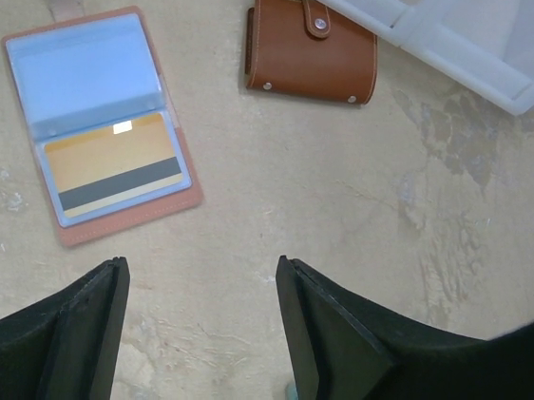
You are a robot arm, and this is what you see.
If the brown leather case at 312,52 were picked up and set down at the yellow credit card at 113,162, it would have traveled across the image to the left.
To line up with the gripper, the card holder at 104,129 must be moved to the right in this image.
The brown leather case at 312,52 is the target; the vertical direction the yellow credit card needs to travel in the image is up.
